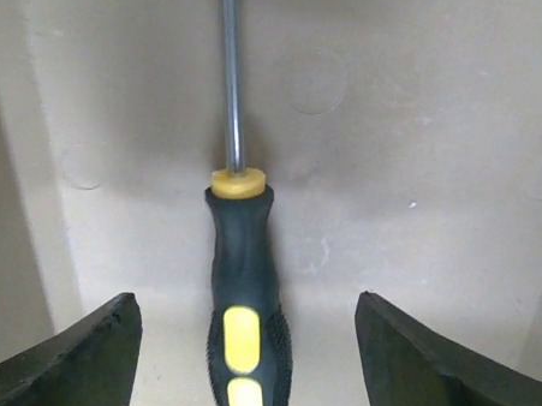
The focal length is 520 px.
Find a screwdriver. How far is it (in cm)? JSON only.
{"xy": [248, 339], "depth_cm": 16.9}
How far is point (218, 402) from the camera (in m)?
0.188
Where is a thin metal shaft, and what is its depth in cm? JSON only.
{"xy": [230, 9], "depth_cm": 14.1}
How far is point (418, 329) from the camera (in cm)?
11.3
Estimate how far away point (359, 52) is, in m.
0.147
